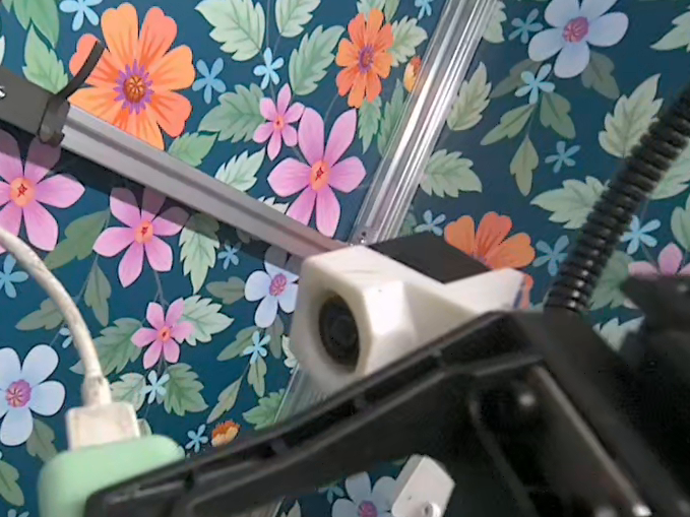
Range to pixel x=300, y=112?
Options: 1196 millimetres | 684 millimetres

684 millimetres

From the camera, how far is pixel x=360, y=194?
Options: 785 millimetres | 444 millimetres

785 millimetres

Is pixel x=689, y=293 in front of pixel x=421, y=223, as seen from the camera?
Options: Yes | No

Yes

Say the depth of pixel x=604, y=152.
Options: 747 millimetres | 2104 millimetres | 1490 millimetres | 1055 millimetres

747 millimetres

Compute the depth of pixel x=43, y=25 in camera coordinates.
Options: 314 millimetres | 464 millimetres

464 millimetres

